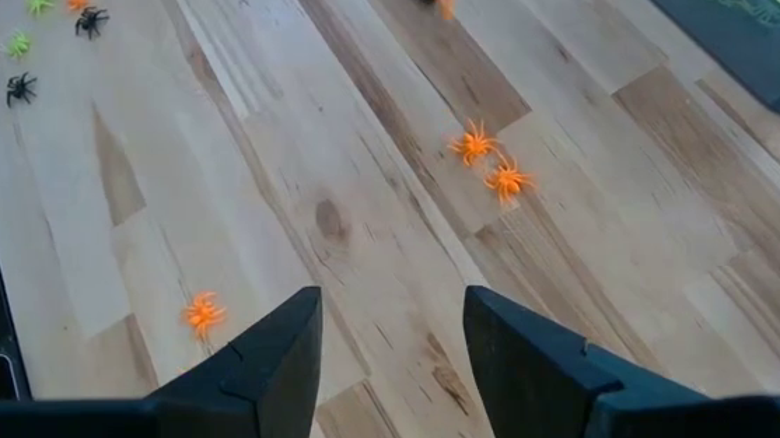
From the fingertips, the distance to the orange spider trinket at (506, 179) comes to 8.2 inches.
